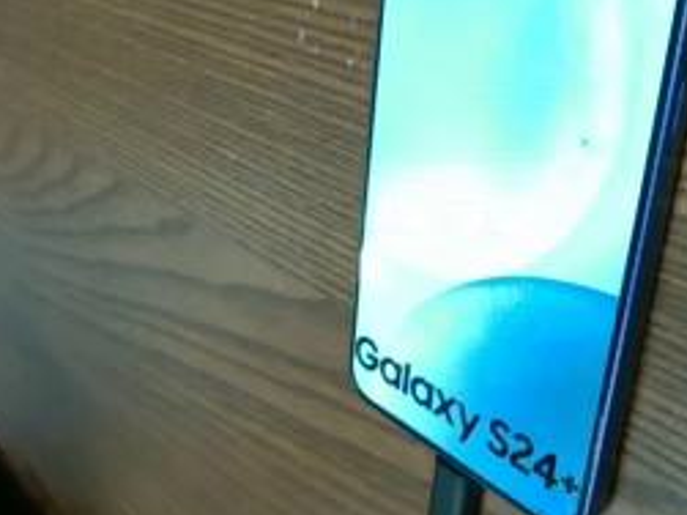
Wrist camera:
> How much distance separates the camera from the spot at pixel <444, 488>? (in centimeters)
Somewhere near 22.1 centimeters.
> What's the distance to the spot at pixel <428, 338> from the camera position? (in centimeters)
Roughly 20.9 centimeters.
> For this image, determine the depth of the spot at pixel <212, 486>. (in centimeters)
32.0 centimeters.
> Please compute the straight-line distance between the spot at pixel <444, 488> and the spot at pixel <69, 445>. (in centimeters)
They're about 24.9 centimeters apart.
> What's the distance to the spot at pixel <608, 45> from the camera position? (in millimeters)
Close to 158 millimeters.
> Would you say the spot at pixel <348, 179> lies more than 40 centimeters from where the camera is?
No.
